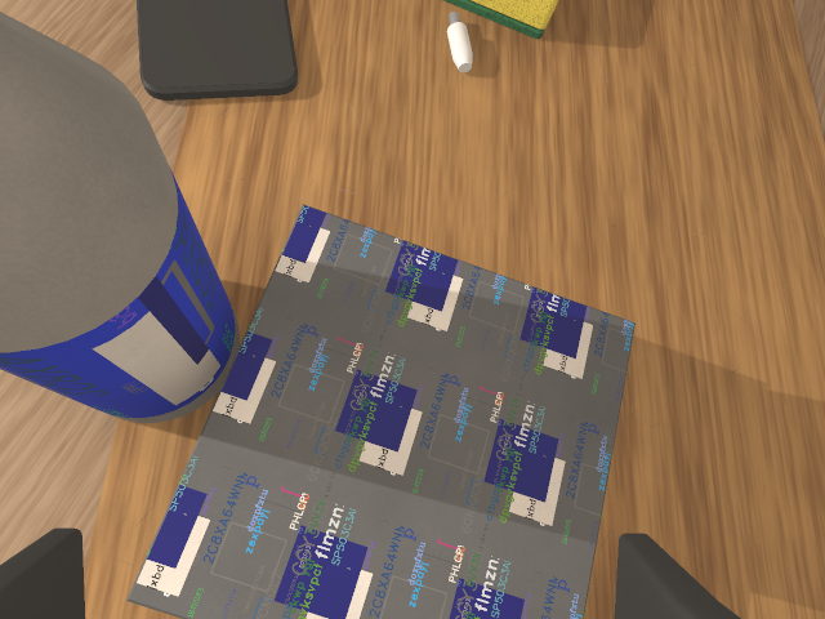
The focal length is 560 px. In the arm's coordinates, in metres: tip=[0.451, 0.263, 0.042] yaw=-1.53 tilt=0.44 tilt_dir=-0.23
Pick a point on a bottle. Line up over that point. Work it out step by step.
Bottle: at (99, 244)
Spot straight below the gripper: (336, 549)
Offset right in the picture ~ -0.051 m
Offset up in the picture ~ 0.061 m
Picture right, in the arm's axes = (cos(yaw), sin(yaw)) = (cos(-1.53), sin(-1.53)) = (0.041, -0.999)
Picture up, in the arm's axes = (-sin(yaw), cos(yaw)) = (0.999, 0.041)
Move = offset right * picture right + offset up * picture up = -0.051 * (0.041, -0.999) + 0.061 * (0.999, 0.041) = (0.059, 0.053) m
Goal = tip + move = (0.451, 0.263) + (0.059, 0.053) = (0.510, 0.316) m
Length of the move = sqrt(0.059**2 + 0.053**2) = 0.079 m
Lined up before moving (within 0.02 m)? 0.079 >= 0.02, so no
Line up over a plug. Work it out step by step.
Plug: at (459, 43)
Spot straight below the gripper: (336, 549)
Offset right in the picture ~ 0.053 m
Offset up in the picture ~ 0.246 m
Picture right, in the arm's axes = (cos(yaw), sin(yaw)) = (cos(-1.53), sin(-1.53)) = (0.041, -0.999)
Picture up, in the arm's axes = (-sin(yaw), cos(yaw)) = (0.999, 0.041)
Move = offset right * picture right + offset up * picture up = 0.053 * (0.041, -0.999) + 0.246 * (0.999, 0.041) = (0.248, -0.043) m
Goal = tip + move = (0.451, 0.263) + (0.248, -0.043) = (0.699, 0.220) m
Length of the move = sqrt(0.248**2 + (-0.043)**2) = 0.252 m
Lined up before moving (within 0.02 m)? 0.252 >= 0.02, so no
